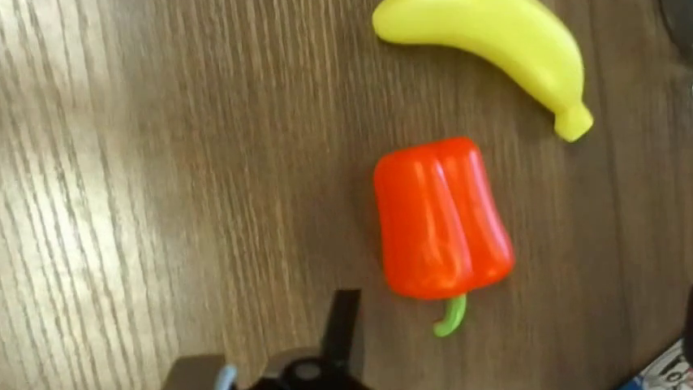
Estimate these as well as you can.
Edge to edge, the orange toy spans 4.7 centimeters.
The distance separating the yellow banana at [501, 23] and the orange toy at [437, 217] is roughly 7.4 centimeters.
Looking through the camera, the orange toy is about 22.0 centimeters away.
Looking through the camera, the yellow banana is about 21.7 centimeters away.
